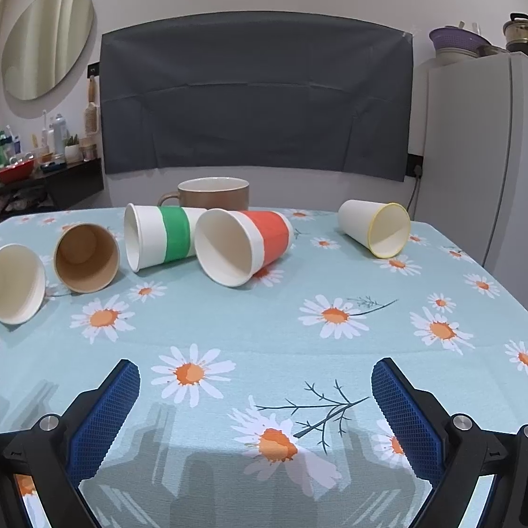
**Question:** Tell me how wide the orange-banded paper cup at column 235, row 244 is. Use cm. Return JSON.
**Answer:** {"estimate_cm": 9.4}

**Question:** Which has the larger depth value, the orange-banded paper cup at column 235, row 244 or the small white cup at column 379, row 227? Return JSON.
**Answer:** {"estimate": "small white cup"}

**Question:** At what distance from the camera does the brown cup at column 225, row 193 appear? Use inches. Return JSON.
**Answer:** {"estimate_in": 13.7}

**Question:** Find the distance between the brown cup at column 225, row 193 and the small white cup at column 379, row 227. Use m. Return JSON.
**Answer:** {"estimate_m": 0.200}

